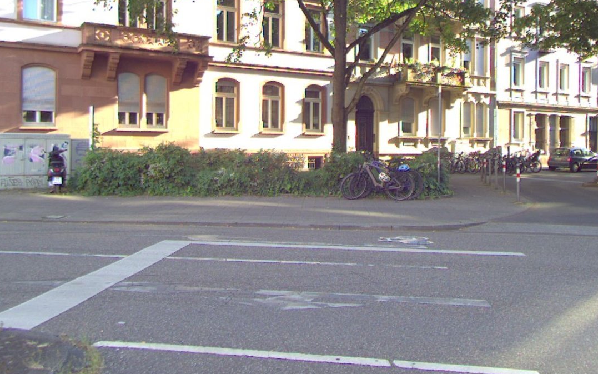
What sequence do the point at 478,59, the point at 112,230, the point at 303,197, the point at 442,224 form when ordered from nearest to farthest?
the point at 112,230, the point at 442,224, the point at 303,197, the point at 478,59

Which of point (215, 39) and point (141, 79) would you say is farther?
point (215, 39)

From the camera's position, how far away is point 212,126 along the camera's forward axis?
79.4 ft

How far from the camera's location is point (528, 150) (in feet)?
103

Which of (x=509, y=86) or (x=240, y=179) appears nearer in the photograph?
(x=240, y=179)

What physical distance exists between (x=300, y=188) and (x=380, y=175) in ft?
7.11

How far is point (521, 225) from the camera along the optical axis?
1085 cm

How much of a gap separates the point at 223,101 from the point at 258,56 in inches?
106

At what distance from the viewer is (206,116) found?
24.0 m

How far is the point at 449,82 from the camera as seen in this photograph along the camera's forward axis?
30.6 metres

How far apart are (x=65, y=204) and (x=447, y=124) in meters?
24.8

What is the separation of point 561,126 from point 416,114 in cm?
1471

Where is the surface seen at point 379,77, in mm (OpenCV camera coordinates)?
(4270, -5613, 28982)

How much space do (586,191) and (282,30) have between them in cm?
1478

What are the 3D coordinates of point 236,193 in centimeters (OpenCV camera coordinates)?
(-168, 16, 1461)

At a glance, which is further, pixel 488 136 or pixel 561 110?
pixel 561 110

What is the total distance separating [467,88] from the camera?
33.0 metres

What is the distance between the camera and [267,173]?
15.0 m

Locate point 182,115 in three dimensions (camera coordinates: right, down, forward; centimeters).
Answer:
(-505, -297, 2324)

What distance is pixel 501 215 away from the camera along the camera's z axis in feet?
38.1

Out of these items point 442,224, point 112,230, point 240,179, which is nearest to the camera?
point 112,230

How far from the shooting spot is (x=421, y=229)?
1029 cm

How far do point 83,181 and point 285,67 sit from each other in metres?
13.4
